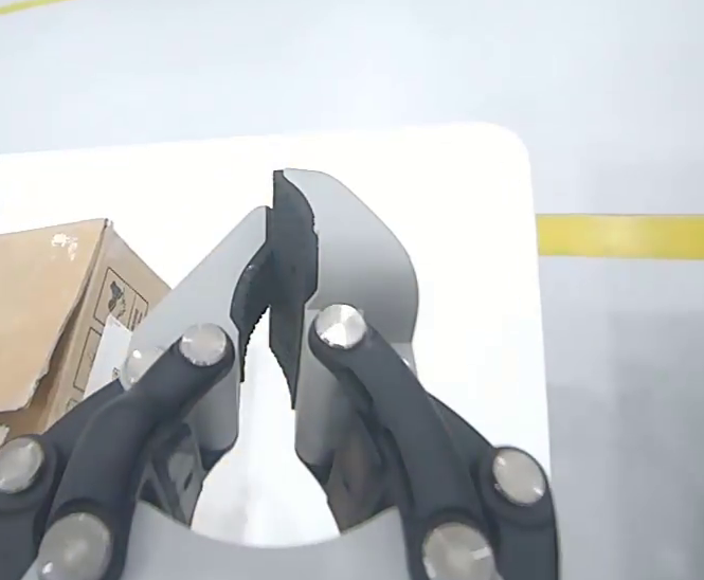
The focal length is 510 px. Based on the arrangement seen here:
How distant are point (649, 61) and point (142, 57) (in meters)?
1.682

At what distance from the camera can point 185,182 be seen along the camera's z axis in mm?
520

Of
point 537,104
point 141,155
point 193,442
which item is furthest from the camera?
point 537,104

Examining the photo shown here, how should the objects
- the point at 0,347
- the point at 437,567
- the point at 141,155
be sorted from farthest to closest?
the point at 141,155
the point at 0,347
the point at 437,567

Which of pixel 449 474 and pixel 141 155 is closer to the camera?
pixel 449 474

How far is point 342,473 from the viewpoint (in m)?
0.091

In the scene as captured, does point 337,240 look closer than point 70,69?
Yes

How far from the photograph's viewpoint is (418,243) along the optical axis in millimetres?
422

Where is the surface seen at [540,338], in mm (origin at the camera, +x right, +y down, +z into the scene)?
(126, 33, 370)

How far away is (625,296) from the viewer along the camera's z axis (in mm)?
1003

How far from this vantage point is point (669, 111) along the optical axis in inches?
46.66

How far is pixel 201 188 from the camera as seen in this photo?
1.673ft

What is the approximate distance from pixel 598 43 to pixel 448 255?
125.1 centimetres

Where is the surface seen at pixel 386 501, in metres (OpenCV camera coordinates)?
(0.004, 0.029, 0.075)

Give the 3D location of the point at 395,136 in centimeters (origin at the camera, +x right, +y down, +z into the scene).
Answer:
(3.9, -14.4, 47.6)

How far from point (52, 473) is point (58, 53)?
2.479 metres

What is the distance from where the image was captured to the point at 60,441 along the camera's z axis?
73 millimetres

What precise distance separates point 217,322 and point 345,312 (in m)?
0.024

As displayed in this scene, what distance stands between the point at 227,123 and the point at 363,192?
119.0cm

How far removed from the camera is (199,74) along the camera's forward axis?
5.393ft

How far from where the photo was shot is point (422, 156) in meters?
0.460

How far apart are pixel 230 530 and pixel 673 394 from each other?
2.702 ft
